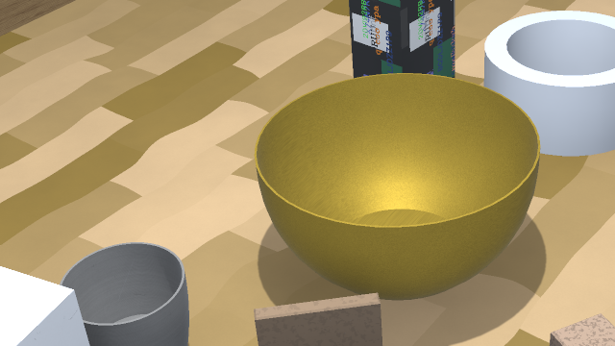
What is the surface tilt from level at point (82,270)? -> About 89°.
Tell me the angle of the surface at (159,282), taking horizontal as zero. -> About 83°.
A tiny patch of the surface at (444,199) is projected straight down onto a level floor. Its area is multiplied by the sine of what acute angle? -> About 46°.
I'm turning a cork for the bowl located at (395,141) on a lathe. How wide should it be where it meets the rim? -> About 14 centimeters.
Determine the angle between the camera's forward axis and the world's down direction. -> About 56°.
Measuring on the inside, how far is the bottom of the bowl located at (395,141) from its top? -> About 7 centimeters.
